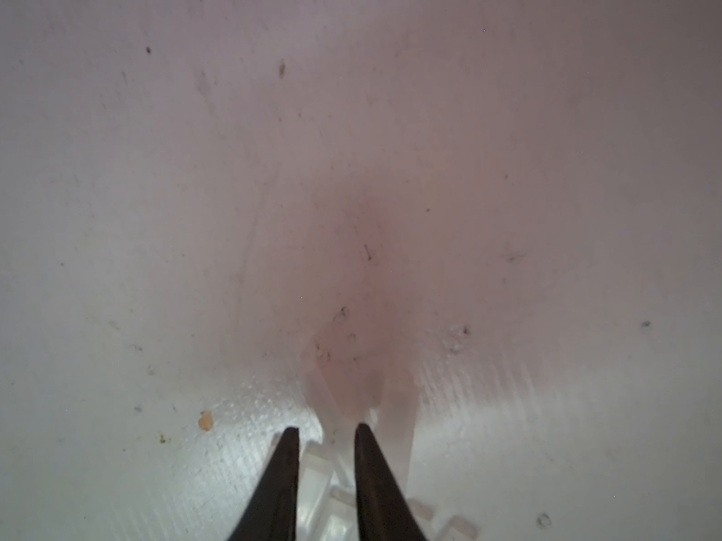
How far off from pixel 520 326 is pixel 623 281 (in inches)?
1.33

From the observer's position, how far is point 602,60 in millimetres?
97

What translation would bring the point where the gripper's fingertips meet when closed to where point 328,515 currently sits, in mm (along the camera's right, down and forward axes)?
(-3, 38, 22)

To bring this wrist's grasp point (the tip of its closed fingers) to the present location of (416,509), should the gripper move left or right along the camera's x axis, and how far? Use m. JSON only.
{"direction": "right", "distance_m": 0.030}

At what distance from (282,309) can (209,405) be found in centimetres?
4.5

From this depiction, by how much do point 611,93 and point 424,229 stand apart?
6.5cm

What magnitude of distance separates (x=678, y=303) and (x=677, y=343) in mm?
12

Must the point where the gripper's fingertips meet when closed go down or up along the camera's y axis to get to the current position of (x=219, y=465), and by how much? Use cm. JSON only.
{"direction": "down", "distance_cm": 2.0}

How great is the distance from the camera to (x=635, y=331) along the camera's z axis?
0.358ft

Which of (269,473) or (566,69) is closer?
(269,473)

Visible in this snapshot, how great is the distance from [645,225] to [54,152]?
194 millimetres

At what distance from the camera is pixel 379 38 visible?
93 millimetres

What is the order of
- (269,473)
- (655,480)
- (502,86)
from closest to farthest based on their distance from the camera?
(269,473)
(502,86)
(655,480)

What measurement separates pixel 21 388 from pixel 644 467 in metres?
0.231

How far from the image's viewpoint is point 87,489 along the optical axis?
111 mm

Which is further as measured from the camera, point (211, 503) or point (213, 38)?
point (211, 503)

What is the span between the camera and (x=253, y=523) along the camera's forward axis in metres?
0.059

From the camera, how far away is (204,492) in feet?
0.373

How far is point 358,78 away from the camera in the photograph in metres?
0.095

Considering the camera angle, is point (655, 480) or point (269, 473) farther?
point (655, 480)

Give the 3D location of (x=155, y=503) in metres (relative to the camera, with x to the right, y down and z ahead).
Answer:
(-0.083, 0.088, 0.114)

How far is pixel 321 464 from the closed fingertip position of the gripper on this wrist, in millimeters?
26

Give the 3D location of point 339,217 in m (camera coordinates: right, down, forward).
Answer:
(-0.008, -0.016, 0.100)

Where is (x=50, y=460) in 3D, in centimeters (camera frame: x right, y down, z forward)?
(-12.5, 7.2, 10.9)

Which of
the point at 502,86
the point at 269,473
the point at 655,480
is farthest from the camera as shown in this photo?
the point at 655,480

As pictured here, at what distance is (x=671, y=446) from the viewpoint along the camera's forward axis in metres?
0.115

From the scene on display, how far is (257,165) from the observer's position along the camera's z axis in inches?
3.81
